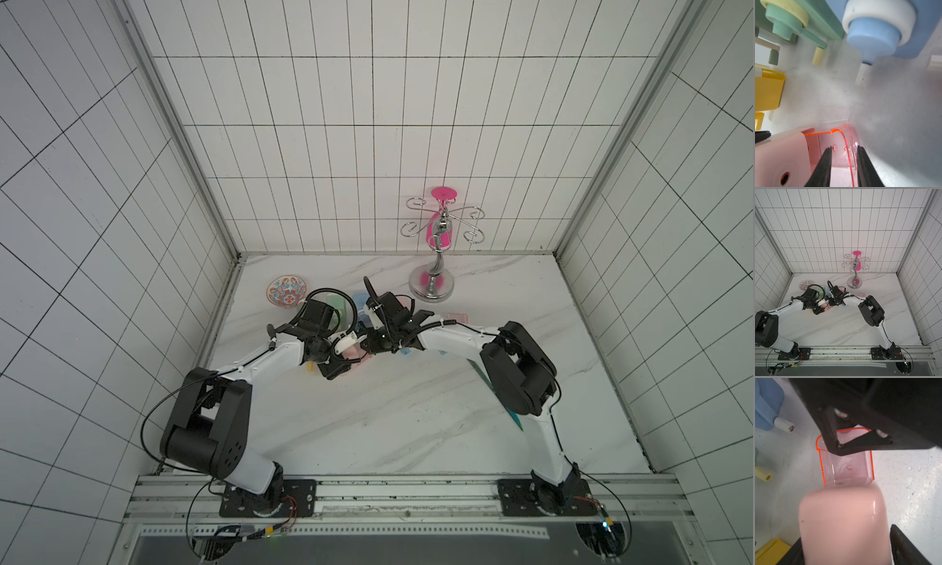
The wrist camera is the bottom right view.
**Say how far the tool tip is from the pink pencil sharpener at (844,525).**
46 millimetres

